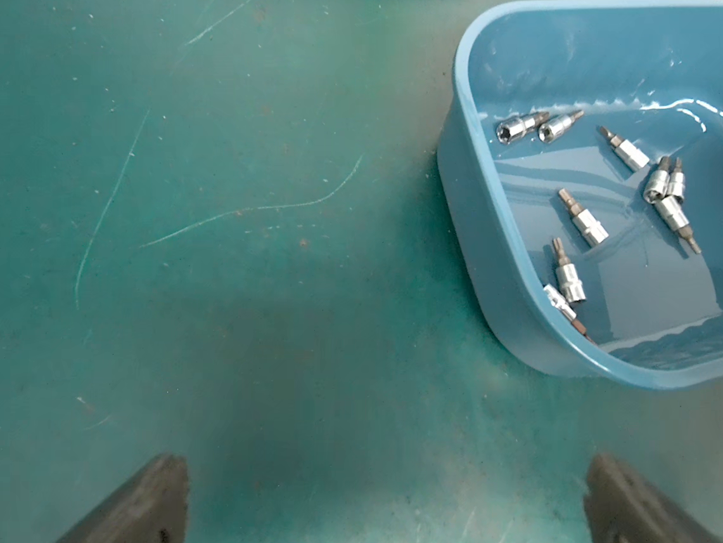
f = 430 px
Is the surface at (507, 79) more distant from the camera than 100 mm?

yes

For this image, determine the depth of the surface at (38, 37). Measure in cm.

21.7 cm.

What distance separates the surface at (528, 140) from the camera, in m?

Depth: 0.236 m.

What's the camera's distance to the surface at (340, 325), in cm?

It's 19.2 cm away.

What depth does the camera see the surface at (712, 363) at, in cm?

The surface at (712, 363) sits about 13.7 cm away.

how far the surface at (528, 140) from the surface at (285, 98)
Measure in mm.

138 mm or so.

